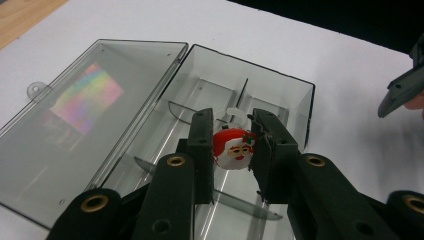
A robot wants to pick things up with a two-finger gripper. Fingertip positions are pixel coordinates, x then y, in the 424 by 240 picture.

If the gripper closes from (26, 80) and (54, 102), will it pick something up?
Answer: Yes

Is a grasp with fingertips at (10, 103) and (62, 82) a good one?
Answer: No

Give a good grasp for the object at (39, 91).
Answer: [[25, 86], [52, 97]]

